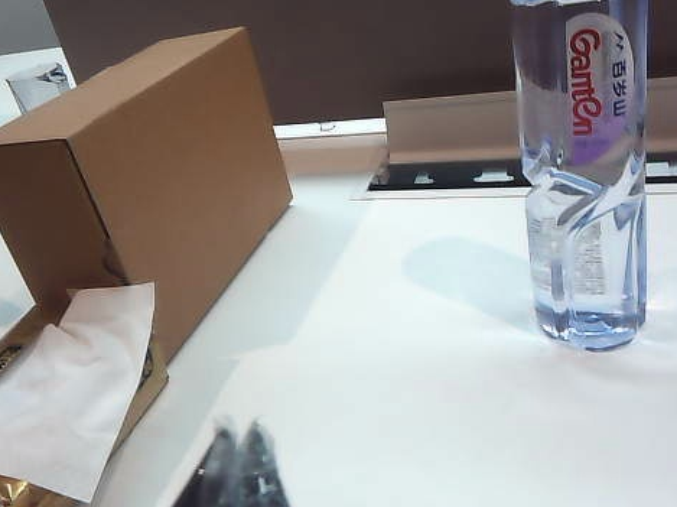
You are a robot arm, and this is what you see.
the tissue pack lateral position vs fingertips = left 152 millimeters
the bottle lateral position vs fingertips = right 143 millimeters
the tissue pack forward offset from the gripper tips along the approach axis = 169 millimeters
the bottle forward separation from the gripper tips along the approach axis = 230 millimeters
